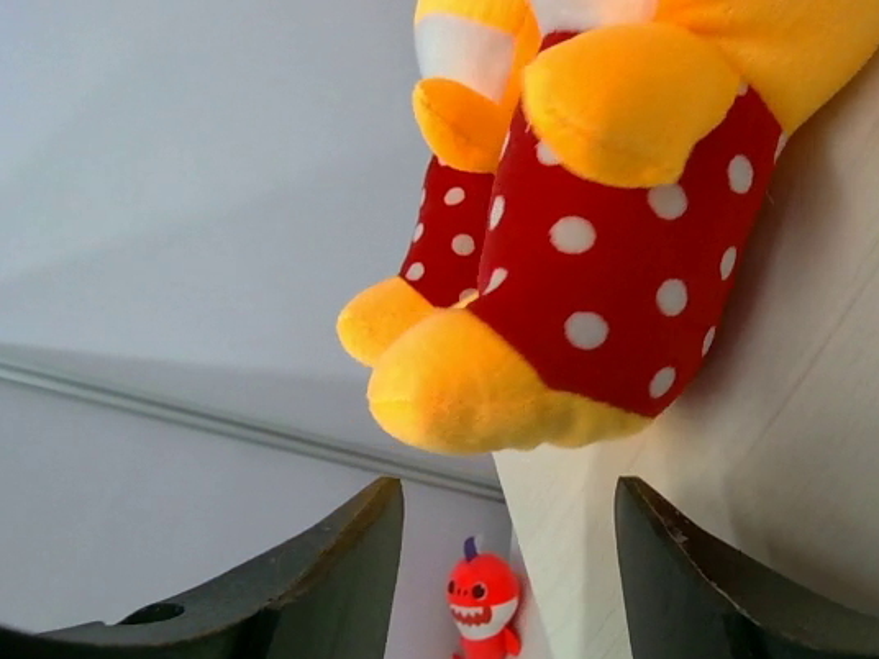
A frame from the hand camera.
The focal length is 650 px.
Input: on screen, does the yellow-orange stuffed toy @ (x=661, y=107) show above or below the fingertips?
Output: In the image, the yellow-orange stuffed toy @ (x=661, y=107) is above the fingertips.
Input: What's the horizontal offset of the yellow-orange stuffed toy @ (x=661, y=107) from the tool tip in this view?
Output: From here, 2.8 cm to the right.
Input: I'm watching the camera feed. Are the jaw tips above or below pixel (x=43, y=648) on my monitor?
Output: In the image, the jaw tips are above pixel (x=43, y=648).
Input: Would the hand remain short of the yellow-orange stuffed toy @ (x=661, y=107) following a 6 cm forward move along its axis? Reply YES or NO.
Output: NO.
